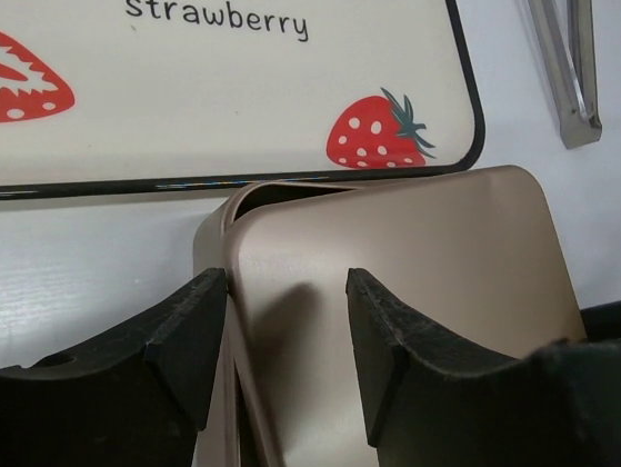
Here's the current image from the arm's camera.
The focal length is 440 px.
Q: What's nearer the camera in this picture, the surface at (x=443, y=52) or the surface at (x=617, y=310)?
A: I'd say the surface at (x=617, y=310).
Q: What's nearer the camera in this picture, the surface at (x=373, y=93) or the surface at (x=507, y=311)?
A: I'd say the surface at (x=507, y=311).
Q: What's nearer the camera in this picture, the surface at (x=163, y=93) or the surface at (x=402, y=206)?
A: I'd say the surface at (x=402, y=206).
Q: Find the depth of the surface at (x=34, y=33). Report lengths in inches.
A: It's roughly 7.8 inches from the lens.
